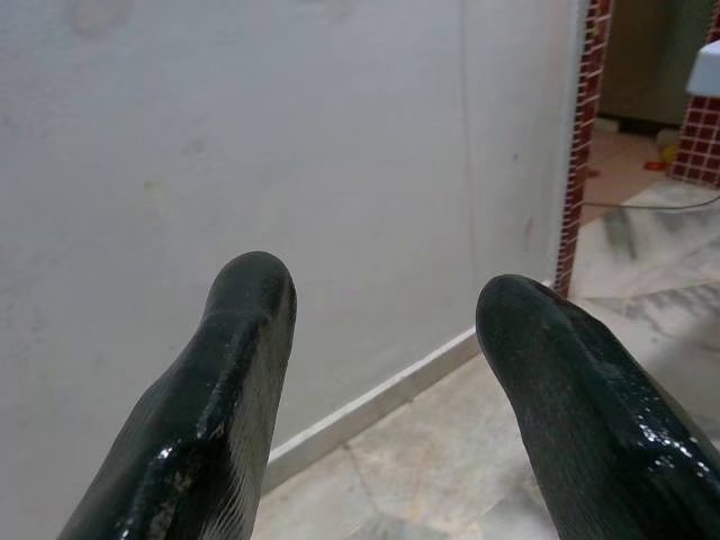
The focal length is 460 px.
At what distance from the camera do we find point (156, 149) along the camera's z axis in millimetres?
585

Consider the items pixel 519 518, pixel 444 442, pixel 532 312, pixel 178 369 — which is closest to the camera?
pixel 178 369

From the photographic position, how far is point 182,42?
54.8 centimetres

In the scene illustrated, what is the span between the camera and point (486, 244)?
3.343ft

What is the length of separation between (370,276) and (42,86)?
0.56 metres

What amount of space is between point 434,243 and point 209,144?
48.3 centimetres

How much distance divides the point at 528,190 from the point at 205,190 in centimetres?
71.0

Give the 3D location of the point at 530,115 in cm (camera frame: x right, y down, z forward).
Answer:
(34.2, -31.6, 93.1)

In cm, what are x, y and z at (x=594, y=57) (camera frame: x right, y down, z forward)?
(47.8, -43.8, 93.7)

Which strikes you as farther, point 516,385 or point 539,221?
point 539,221

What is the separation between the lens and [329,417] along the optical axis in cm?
96.7

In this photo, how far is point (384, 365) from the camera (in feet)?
3.28

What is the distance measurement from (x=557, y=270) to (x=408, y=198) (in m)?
0.58

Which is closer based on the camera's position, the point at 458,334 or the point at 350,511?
the point at 350,511

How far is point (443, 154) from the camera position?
2.790 ft

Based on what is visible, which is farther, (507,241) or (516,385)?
(507,241)

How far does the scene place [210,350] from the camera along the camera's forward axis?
66 millimetres

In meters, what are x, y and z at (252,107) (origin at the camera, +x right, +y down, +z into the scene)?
(-0.152, -0.223, 0.628)

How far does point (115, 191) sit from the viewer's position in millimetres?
579

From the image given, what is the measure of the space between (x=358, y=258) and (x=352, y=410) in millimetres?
356

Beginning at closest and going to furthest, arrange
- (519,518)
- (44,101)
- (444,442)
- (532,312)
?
(532,312)
(44,101)
(519,518)
(444,442)

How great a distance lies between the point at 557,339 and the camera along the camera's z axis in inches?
2.97

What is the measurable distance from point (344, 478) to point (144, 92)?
792mm
